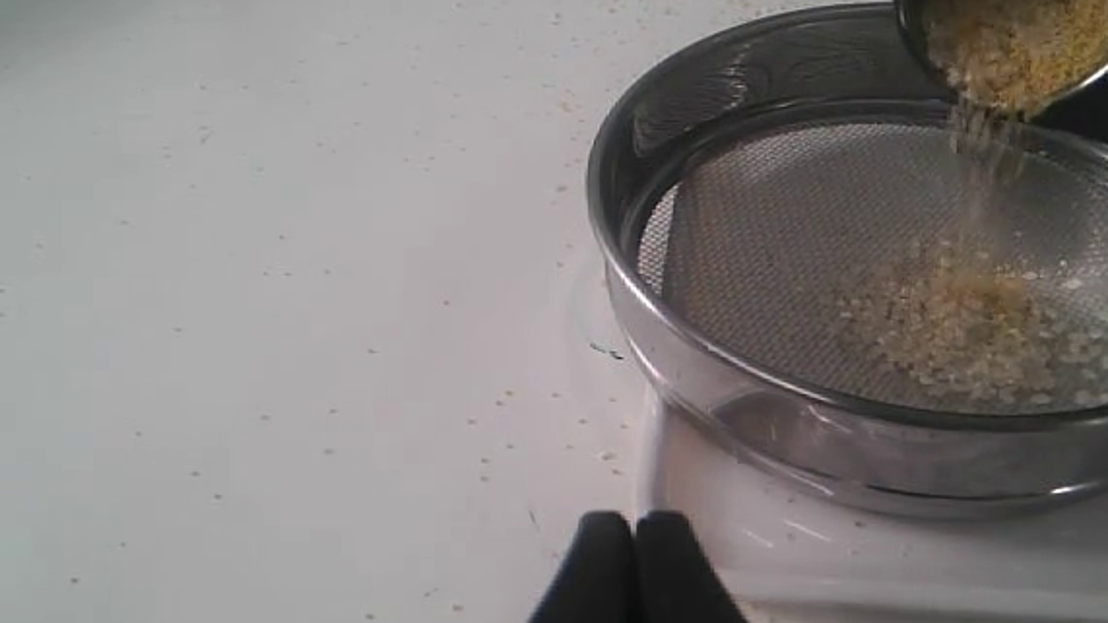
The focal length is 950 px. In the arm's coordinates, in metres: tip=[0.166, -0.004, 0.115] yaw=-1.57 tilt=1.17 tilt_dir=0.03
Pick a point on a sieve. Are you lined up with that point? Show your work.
Sieve: pixel (777, 257)
Spot straight below the gripper: below the picture
Offset right in the picture ≈ 0.050 m
Offset up in the picture ≈ 0.205 m
Picture right, in the arm's axes = (cos(yaw), sin(yaw)) = (cos(-1.57), sin(-1.57)) = (0.001, -1.000)
Picture up, in the arm's axes = (-sin(yaw), cos(yaw)) = (1.000, 0.001)
Move = offset right × picture right + offset up × picture up = 0.050 × (0.001, -1.000) + 0.205 × (1.000, 0.001) = (0.205, -0.050) m
New position = tip + move = (0.166, -0.004) + (0.205, -0.050) = (0.371, -0.054) m
Distance to move = √(0.205² + (-0.050)²) = 0.211 m
Lined up (within 0.02 m)? 0.211 ≥ 0.02, so no
